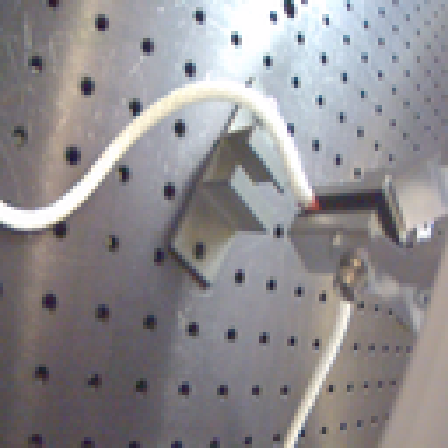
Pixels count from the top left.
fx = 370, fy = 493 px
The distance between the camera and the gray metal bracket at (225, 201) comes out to 0.176 m.
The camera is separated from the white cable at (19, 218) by 0.129 m.
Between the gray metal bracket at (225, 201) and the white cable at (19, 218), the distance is 0.094 m.
